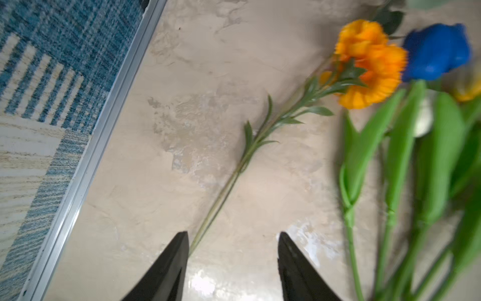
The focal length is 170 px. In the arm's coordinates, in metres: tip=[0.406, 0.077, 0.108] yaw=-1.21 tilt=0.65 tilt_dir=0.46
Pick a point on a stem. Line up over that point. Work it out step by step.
Stem: at (425, 284)
Spot straight below the gripper: (235, 211)
Offset right in the image ~ 0.173 m
Offset up in the image ~ -0.055 m
Image right, in the arm's axes = (cos(yaw), sin(yaw)) = (cos(-1.21), sin(-1.21)) = (0.353, -0.936)
Image up, in the arm's axes = (-sin(yaw), cos(yaw)) = (0.936, 0.353)
Move = offset right * image right + offset up * image up = 0.173 * (0.353, -0.936) + (-0.055) * (0.936, 0.353) = (0.010, -0.181) m
New position = tip + move = (0.406, 0.077) + (0.010, -0.181) = (0.416, -0.104) m
Distance to move = sqrt(0.010**2 + (-0.181)**2) = 0.181 m
Already lined up (within 0.02 m)? 0.181 >= 0.02, so no
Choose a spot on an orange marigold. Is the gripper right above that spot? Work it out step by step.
Orange marigold: at (363, 40)
Spot straight below the gripper: (235, 211)
Offset right in the image ~ 0.115 m
Offset up in the image ~ 0.144 m
Image right, in the arm's axes = (cos(yaw), sin(yaw)) = (cos(-1.21), sin(-1.21)) = (0.353, -0.936)
Image up, in the arm's axes = (-sin(yaw), cos(yaw)) = (0.936, 0.353)
Move = offset right * image right + offset up * image up = 0.115 * (0.353, -0.936) + 0.144 * (0.936, 0.353) = (0.175, -0.057) m
New position = tip + move = (0.406, 0.077) + (0.175, -0.057) = (0.581, 0.020) m
Distance to move = sqrt(0.175**2 + (-0.057)**2) = 0.184 m
Lined up (within 0.02 m)? 0.184 >= 0.02, so no
